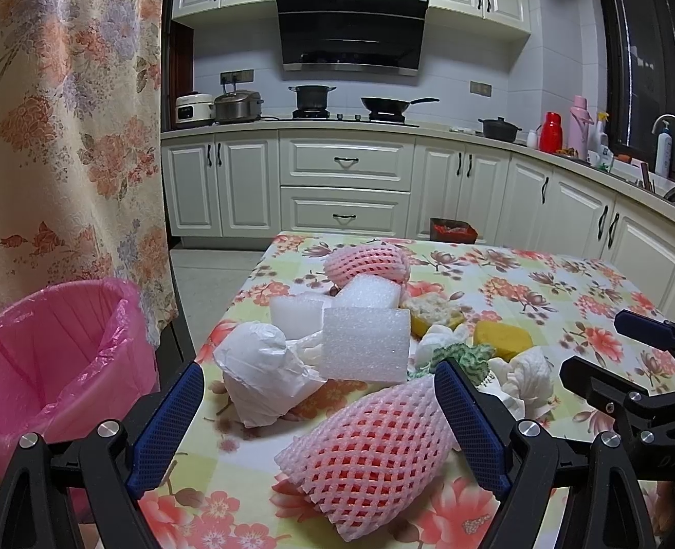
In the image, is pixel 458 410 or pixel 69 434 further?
pixel 69 434

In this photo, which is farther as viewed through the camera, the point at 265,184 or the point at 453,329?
the point at 265,184

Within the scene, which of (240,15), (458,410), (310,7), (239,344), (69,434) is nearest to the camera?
(458,410)

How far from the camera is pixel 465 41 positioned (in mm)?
1668

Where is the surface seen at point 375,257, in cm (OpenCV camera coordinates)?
(4.4, -2.0, 36.6)

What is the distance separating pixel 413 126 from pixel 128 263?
1.503 m

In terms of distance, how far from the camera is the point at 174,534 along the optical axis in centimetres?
13.9

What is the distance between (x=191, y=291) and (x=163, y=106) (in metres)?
1.356

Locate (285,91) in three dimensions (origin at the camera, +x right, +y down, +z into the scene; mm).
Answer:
(-343, -1266, 1918)

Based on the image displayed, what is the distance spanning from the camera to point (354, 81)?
1869 millimetres

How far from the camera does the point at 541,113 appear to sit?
56.50 inches

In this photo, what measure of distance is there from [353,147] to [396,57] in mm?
790

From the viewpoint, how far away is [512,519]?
0.143ft

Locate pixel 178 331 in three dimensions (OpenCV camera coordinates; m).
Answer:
(-0.407, 0.145, 0.732)

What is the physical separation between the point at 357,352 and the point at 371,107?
1.843 m

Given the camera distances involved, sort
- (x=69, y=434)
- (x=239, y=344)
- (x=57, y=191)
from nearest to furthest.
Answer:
(x=69, y=434), (x=239, y=344), (x=57, y=191)

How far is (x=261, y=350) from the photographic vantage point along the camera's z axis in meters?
0.231

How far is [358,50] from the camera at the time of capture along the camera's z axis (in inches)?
65.64

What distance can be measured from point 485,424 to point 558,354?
330mm

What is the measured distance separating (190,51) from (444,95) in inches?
73.76

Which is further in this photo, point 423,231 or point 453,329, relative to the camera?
point 423,231

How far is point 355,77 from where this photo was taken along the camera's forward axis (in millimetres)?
1861

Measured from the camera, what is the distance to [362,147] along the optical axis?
5.261ft
